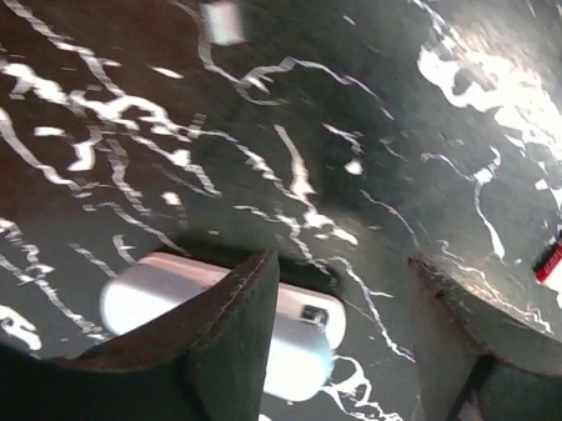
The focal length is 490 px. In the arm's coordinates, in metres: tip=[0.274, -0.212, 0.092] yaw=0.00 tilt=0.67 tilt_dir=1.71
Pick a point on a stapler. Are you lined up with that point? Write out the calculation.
Stapler: pixel (299, 355)
Going straight down, the gripper lands at: (360, 206)
Error right in the image ≈ -0.020 m
Error up in the image ≈ -0.051 m
Image right, in the arm's axes = (cos(yaw), sin(yaw)) = (cos(0.00), sin(0.00)) = (1.000, 0.000)
Image up, in the arm's axes = (-sin(yaw), cos(yaw)) = (0.000, 1.000)
Move = error right * image right + error up * image up = -0.020 * (1.000, 0.000) + (-0.051) * (0.000, 1.000) = (-0.020, -0.051) m
Goal = tip + move = (0.274, -0.212) + (-0.020, -0.051) = (0.254, -0.263) m
Distance to move = sqrt((-0.020)^2 + (-0.051)^2) = 0.055 m
Lined up (within 0.02 m)? 0.055 >= 0.02, so no
